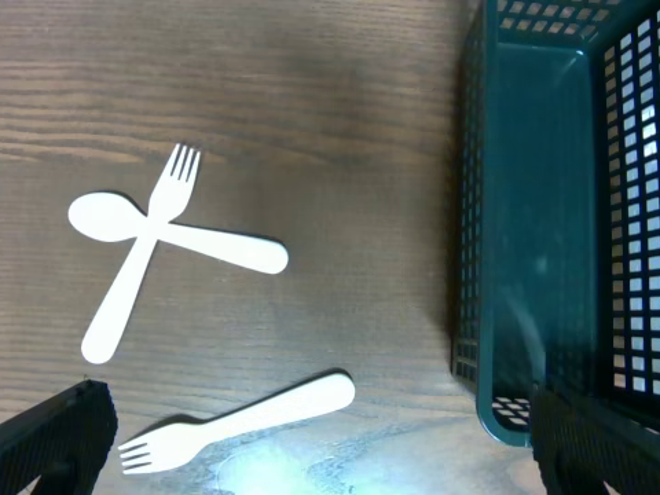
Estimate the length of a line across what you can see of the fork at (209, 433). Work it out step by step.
Real size: about 16.0 cm
Opposite edges: (123, 462), (354, 385)
Size in the image = sqrt((354 - 123)^2 + (462 - 385)^2) = 243 px
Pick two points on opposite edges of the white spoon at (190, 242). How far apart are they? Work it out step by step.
Real size: about 15.9 cm
Opposite edges: (71, 206), (282, 270)
Size in the image = sqrt((282 - 71)^2 + (270 - 206)^2) = 220 px
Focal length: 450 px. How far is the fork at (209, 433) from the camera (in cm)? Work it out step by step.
Distance from the camera = focal length * real size / size in the image = 450 * 16.0 / 243 = 29.6 cm
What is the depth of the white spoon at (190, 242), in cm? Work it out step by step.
Distance from the camera = focal length * real size / size in the image = 450 * 15.9 / 220 = 32.5 cm
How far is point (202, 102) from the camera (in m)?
0.337
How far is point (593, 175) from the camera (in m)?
0.332
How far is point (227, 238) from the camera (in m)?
0.318
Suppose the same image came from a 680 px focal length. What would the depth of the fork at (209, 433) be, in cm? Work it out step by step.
Distance from the camera = focal length * real size / size in the image = 680 * 16.0 / 243 = 44.8 cm
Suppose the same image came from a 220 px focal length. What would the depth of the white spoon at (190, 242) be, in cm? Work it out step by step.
Distance from the camera = focal length * real size / size in the image = 220 * 15.9 / 220 = 15.9 cm
